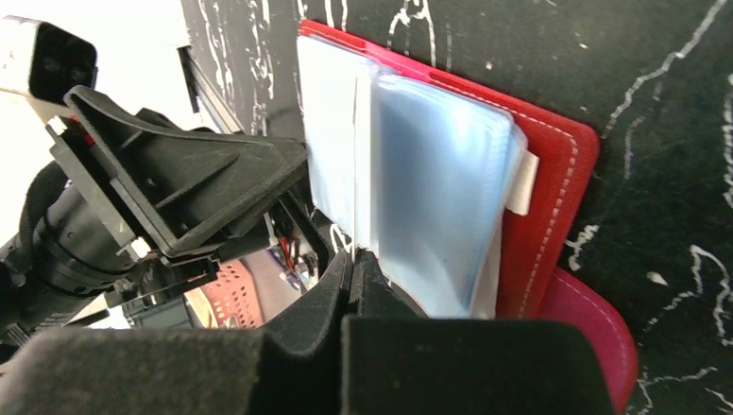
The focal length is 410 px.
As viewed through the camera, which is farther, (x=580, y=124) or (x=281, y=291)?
(x=281, y=291)

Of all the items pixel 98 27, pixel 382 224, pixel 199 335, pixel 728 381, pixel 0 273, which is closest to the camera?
pixel 199 335

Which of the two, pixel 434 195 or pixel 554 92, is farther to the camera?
pixel 434 195

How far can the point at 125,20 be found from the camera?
49.2cm

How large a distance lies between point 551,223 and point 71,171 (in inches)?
8.86

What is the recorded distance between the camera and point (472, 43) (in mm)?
116

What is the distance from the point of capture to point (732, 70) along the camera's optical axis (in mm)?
68

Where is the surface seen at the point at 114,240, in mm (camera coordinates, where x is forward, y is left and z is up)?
(227, 139, -18)

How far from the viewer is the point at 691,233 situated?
0.08 m

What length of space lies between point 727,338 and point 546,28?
0.252ft

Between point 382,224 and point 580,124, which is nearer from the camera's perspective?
point 580,124

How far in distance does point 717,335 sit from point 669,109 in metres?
0.05

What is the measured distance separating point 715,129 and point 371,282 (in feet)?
0.26

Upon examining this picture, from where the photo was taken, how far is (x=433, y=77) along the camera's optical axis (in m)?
0.13

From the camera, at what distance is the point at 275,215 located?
0.35 meters

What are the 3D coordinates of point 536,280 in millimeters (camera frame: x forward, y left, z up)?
(112, -47, -20)

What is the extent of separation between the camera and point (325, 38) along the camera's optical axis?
184 mm

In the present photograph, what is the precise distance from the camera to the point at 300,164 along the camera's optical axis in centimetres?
22.0

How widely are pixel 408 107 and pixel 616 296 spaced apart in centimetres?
8.2

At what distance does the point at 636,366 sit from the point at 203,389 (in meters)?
0.11

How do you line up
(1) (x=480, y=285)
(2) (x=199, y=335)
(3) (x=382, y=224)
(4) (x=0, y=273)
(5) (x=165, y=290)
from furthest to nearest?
(5) (x=165, y=290) > (4) (x=0, y=273) > (3) (x=382, y=224) > (1) (x=480, y=285) > (2) (x=199, y=335)

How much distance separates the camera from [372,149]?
0.16 metres

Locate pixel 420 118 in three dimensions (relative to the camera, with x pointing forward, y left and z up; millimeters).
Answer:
(131, -17, 28)
